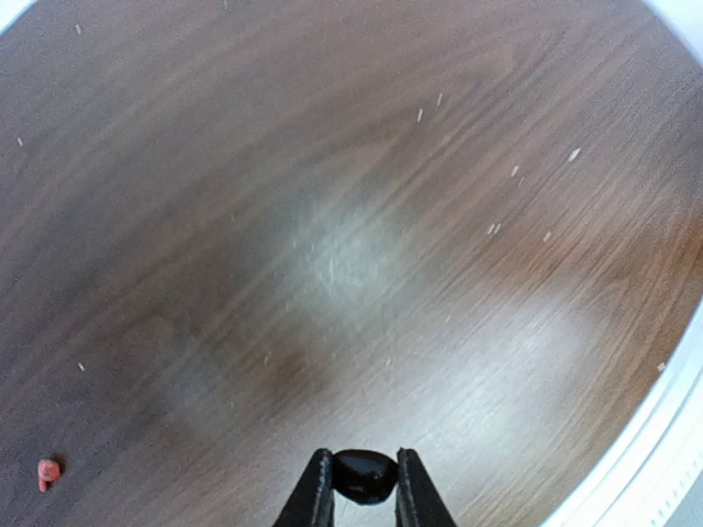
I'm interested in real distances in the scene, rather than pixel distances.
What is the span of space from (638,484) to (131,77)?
0.520 meters

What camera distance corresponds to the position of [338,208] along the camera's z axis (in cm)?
22.0

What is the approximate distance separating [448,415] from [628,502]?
0.192 meters

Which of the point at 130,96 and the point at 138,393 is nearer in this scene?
the point at 138,393

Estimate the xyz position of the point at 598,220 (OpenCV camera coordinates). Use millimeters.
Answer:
(178, -41, 237)

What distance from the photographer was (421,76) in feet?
0.792

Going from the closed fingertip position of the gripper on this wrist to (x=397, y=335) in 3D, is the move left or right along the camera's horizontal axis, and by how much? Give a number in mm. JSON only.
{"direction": "right", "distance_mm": 20}

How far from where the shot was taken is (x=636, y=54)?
0.920 ft

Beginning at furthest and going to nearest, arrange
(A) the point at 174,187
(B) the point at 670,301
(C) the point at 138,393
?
(B) the point at 670,301
(A) the point at 174,187
(C) the point at 138,393

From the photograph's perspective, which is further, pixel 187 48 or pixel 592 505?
pixel 187 48

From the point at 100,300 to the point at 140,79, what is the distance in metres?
0.169

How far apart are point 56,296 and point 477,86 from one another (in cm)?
33.9

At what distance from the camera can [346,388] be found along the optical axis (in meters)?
0.205

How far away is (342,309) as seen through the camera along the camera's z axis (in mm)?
211

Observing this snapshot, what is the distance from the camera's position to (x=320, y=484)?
0.237ft

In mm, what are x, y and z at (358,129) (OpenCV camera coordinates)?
(-1, -95, 230)

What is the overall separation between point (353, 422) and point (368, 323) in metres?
0.058

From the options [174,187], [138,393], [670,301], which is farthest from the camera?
[670,301]

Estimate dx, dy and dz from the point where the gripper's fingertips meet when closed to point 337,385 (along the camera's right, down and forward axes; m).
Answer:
(-0.014, 0.011, 0.111)

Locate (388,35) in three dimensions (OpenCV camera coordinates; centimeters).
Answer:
(2.1, -18.5, 24.6)

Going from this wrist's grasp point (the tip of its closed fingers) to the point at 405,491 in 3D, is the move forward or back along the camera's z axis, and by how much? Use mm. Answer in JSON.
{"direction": "back", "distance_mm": 23}

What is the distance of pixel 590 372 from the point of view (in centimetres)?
21.9

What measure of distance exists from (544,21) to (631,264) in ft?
0.789

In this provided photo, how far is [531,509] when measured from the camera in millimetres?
201

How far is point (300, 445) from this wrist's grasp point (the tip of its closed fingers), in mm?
119

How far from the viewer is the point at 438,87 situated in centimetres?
24.1

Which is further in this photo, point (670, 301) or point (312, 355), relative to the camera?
point (670, 301)
